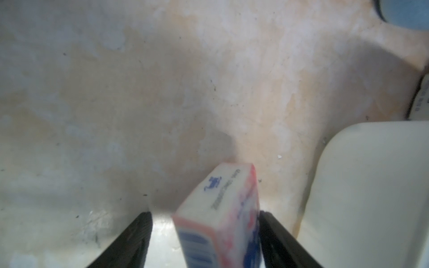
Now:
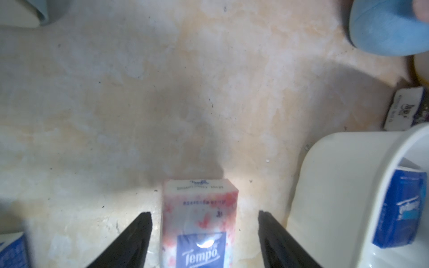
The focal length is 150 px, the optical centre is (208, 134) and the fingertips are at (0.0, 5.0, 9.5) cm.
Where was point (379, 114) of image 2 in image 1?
[404, 103]
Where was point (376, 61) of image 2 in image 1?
[405, 39]
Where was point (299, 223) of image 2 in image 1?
[317, 229]
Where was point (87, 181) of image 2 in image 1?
[53, 185]
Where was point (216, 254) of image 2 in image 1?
out of view
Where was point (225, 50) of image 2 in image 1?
[232, 17]
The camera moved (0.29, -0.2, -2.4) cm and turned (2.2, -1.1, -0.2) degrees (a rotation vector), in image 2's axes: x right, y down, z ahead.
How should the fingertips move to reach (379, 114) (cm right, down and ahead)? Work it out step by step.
Match in image 1: (404, 103)
Lens distortion: small
Without the rotation = (404, 103) rotated by (-2.2, 1.1, 0.2) degrees = (411, 109)
Parallax in x = 411 - 379 = 32 px
Pixels from centre = 411 - 208 = 203 px
Depth = (focal length * move right - pixels from centre * move ahead) / parallax = (150 * 0.29 - 203 * (-2.4)) / 32 = (43.5 - (-487.2)) / 32 = 530.7 / 32 = 16.6 cm
Right of the camera ~ 19.1 cm
Down from the camera ~ -2.1 cm
Offset = (right, down, depth) - fingertips = (19.1, -2.1, 16.6) - (0.0, 5.0, 9.5) = (19.1, -7.1, 7.1) cm
Is that point where the fingertips would close? no
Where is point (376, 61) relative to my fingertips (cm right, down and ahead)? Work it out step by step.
Match in image 1: (405, 39)
Lens distortion: small
Without the rotation = (405, 39) rotated by (-2.2, 1.1, 0.2) degrees = (409, 45)
Parallax in x = 409 - 376 = 33 px
Pixels from centre = 409 - 208 = 201 px
Depth = (focal length * move right - pixels from centre * move ahead) / parallax = (150 * 0.29 - 201 * (-2.4)) / 33 = (43.5 - (-482.4)) / 33 = 525.9 / 33 = 15.9 cm
Right of the camera ~ 17.9 cm
Down from the camera ~ -7.4 cm
Offset = (right, down, depth) - fingertips = (17.9, -7.4, 15.9) - (0.0, 5.0, 9.5) = (17.9, -12.4, 6.4) cm
Is that point where the fingertips would close? no
